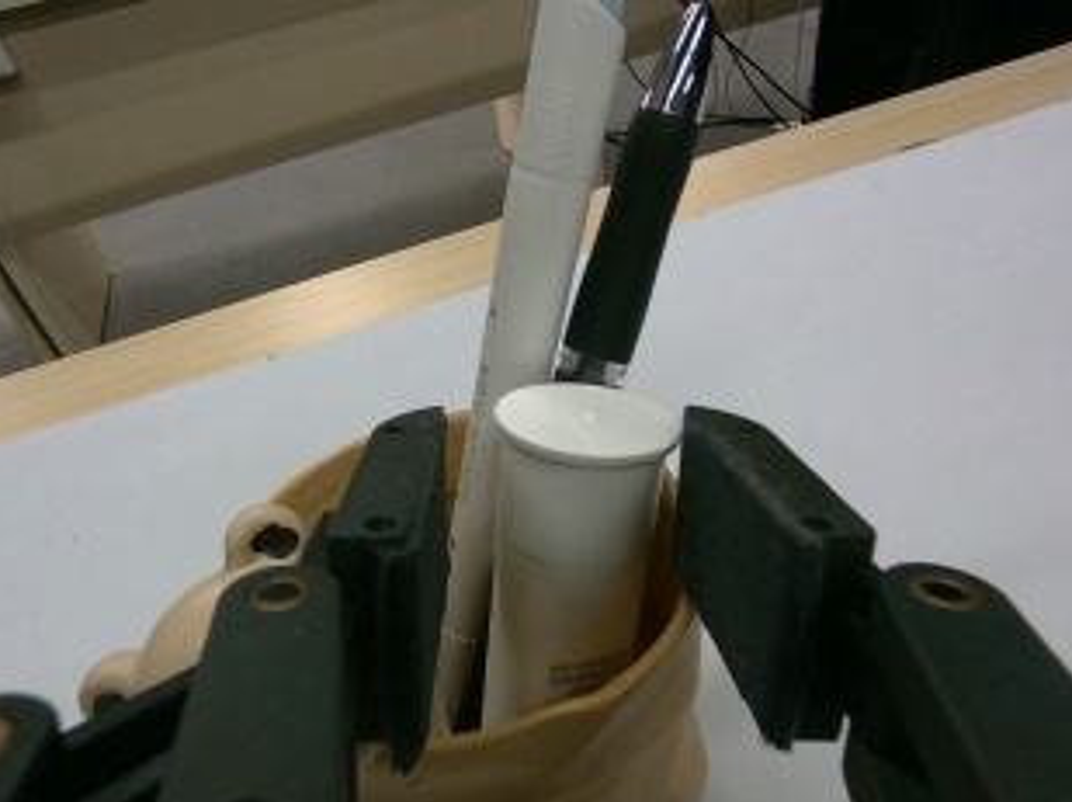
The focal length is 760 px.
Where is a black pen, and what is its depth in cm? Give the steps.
Location: (636, 210)
Edge pixels: (613, 185), (676, 204)
Span in the image = √((676 − 613)² + (204 − 185)²) = 66 px
Real span ≈ 1.0 cm
Distance = focal length × real span ÷ span in the image = 760 × 1.0 ÷ 66 = 11.5 cm
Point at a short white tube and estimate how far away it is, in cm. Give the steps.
Location: (577, 536)
Edge pixels: (494, 553), (646, 561)
Span in the image = √((646 − 494)² + (561 − 553)²) = 152 px
Real span ≈ 2.0 cm
Distance = focal length × real span ÷ span in the image = 760 × 2.0 ÷ 152 = 10.0 cm
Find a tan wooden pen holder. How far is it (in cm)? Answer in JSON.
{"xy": [532, 765], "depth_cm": 10.0}
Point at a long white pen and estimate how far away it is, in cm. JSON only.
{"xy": [542, 244], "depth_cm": 11.5}
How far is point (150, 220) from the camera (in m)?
2.249
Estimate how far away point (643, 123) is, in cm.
11.4
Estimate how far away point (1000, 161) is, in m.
0.339
